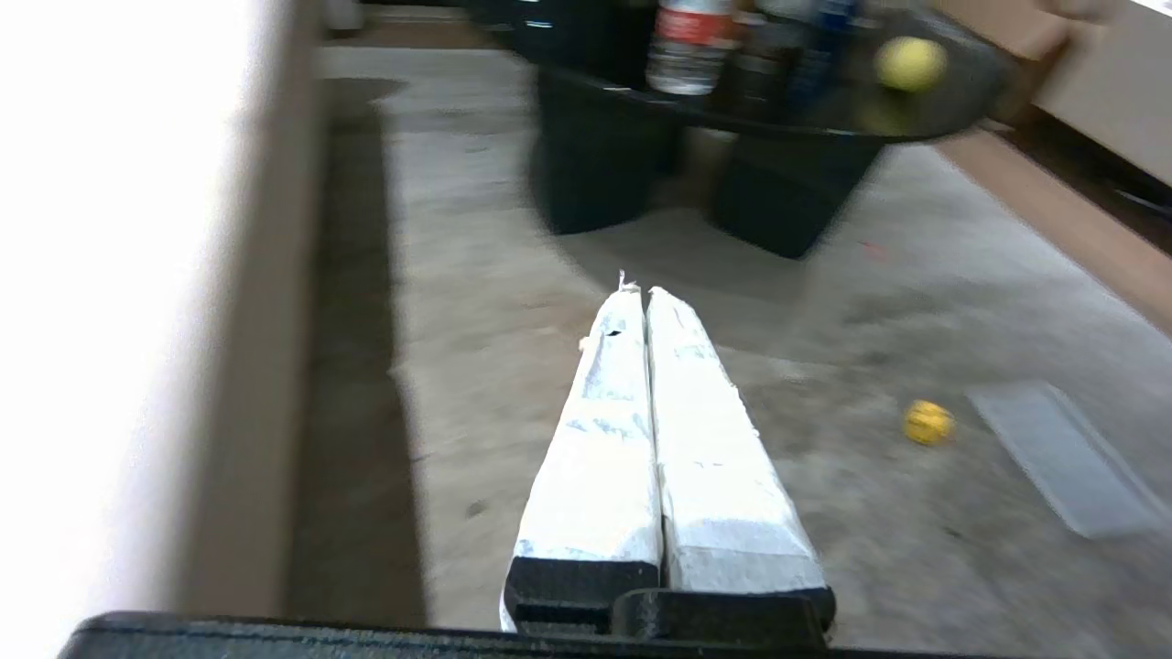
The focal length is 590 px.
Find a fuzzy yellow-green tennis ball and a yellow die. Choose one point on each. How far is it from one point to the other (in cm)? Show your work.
Fuzzy yellow-green tennis ball: at (913, 58), depth ~ 77.7 cm
Yellow die: at (929, 422), depth ~ 91.0 cm
Difference across the image ~ 51.3 cm
Depth difference = 91.0 - 77.7 = 13.3 cm
Distance = sqrt(difference across the image**2 + depth difference**2) = sqrt(51.3**2 + 13.3**2) = 53.0 cm
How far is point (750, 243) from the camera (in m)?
1.251
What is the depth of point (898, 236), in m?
1.345
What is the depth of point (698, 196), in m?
1.346
